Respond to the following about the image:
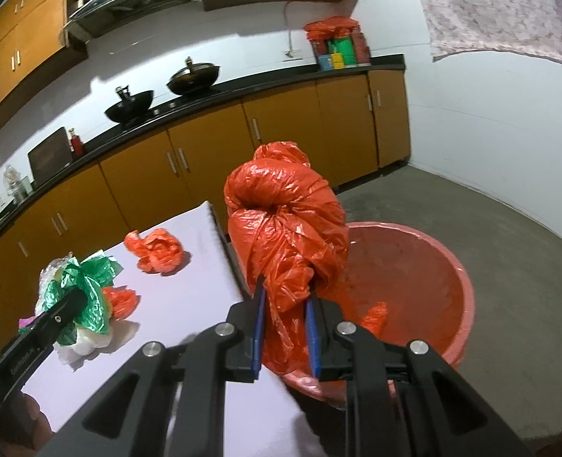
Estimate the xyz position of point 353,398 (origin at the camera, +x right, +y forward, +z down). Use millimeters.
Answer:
(19, 49, 44)

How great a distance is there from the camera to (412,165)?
1.592 m

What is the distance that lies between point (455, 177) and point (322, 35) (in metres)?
1.356

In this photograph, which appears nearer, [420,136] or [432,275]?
[432,275]

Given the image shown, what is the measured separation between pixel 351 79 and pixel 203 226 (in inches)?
48.37

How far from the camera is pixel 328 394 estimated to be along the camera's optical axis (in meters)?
0.171

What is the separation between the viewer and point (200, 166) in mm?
1082

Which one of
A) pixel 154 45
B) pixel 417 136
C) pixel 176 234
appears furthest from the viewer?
pixel 417 136

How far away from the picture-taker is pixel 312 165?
1.308 meters

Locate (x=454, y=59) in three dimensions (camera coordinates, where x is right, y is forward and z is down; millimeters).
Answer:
(990, 839, -968)

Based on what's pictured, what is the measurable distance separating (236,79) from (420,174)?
1457 mm

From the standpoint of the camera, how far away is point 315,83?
1.097m

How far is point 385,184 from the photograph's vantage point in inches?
57.70

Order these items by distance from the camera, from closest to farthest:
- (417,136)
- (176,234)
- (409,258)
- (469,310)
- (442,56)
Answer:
(469,310) → (409,258) → (176,234) → (442,56) → (417,136)

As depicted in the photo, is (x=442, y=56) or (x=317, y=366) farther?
(x=442, y=56)

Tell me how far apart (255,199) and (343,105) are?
1.331 meters

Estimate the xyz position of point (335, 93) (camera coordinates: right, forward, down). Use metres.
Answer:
(0.299, 1.154, -0.748)

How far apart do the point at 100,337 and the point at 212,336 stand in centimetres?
30.4

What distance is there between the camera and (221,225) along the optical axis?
1260 millimetres

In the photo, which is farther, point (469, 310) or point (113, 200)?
point (113, 200)

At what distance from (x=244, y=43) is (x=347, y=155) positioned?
1.080 metres

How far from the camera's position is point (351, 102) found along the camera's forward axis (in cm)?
121.4

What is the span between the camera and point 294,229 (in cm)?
11.1
